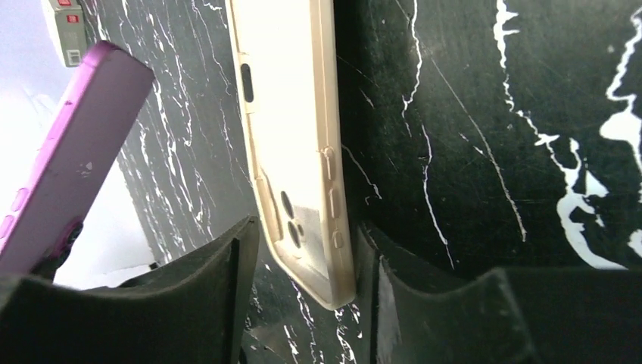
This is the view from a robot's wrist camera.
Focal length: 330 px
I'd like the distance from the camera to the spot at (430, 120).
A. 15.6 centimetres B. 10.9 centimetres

B

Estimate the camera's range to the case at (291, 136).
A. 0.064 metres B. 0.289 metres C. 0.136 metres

C

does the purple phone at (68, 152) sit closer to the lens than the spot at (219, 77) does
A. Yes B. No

A

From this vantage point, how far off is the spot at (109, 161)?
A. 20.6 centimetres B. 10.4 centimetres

A

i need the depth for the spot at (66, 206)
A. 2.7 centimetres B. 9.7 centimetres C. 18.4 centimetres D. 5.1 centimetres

C

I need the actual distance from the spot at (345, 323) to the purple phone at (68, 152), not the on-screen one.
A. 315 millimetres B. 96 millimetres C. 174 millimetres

C

